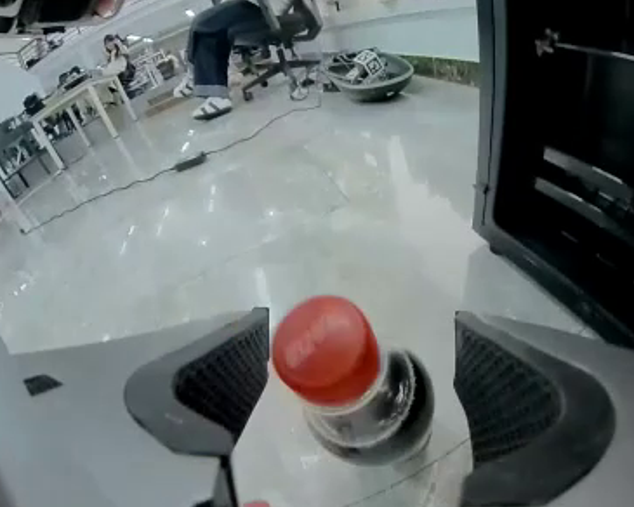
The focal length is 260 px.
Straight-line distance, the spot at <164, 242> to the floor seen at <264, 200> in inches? Approx. 10.4 inches
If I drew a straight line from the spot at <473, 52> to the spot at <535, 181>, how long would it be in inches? Approx. 32.0 inches
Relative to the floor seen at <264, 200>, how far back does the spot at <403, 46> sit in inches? Approx. 16.3 inches
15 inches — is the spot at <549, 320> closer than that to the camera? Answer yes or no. Yes
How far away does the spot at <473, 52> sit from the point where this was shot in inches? Approx. 25.3 inches
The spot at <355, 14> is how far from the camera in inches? Approx. 49.4 inches
